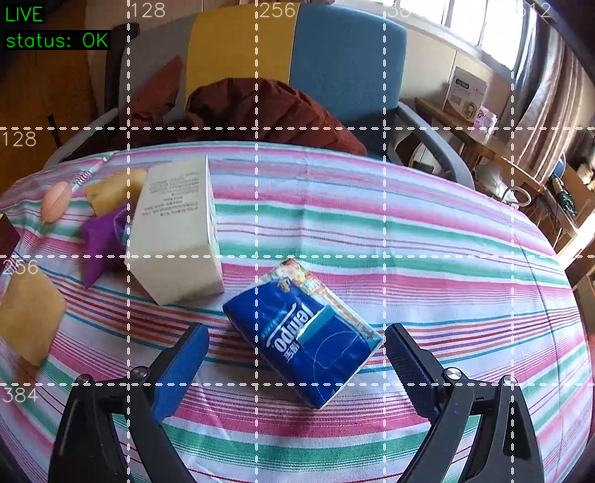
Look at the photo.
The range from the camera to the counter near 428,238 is 19.4 cm.
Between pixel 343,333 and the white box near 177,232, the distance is 10.1 cm.
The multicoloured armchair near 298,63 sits 53.1 cm from the camera.
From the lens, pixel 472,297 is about 15.7 cm away.
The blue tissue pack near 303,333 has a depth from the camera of 10.8 cm.
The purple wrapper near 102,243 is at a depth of 12.4 cm.
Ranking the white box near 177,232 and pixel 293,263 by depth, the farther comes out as pixel 293,263.
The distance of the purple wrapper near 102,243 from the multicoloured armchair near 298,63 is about 75.2 cm.
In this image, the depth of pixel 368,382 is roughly 11.6 cm.
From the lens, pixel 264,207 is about 19.7 cm away.
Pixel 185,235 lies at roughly 10.8 cm from the camera.
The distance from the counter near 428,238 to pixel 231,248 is 17.9 cm.
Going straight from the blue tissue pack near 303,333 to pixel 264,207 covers 12.5 cm.
